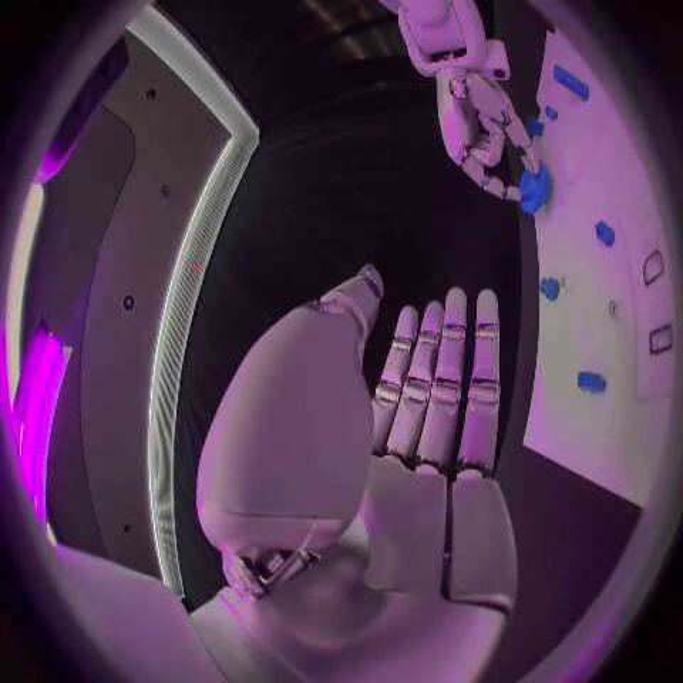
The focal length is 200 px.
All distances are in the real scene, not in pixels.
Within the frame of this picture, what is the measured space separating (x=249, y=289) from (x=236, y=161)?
47.56 inches

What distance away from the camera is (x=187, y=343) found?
101.6 cm

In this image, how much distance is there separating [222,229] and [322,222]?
0.904 m

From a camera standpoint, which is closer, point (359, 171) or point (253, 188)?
point (359, 171)

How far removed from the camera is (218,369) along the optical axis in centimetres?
83.9

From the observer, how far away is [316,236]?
783mm

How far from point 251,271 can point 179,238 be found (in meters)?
0.705

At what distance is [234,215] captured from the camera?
1.139 m

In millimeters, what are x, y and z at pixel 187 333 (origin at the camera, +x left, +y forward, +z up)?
(1021, 1004, 39)

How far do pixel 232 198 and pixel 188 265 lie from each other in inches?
22.62

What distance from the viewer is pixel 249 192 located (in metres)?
1.139

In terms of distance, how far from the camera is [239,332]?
32.64 inches

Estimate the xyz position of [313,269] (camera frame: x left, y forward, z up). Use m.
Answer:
(0.125, 0.748, 0.229)

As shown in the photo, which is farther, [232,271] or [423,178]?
[232,271]

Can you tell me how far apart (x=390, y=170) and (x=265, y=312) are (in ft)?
2.476

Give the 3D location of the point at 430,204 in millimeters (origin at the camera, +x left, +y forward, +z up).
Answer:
(-319, 612, 410)

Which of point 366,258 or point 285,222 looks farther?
point 285,222

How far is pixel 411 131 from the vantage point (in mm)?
733

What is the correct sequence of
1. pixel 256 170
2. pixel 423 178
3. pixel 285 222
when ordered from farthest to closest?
pixel 256 170, pixel 285 222, pixel 423 178

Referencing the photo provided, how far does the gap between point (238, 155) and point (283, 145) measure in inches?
19.32

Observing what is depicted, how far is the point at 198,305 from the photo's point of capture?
1047mm

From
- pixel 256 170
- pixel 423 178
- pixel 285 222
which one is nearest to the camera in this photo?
pixel 423 178

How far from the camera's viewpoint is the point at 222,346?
0.860m
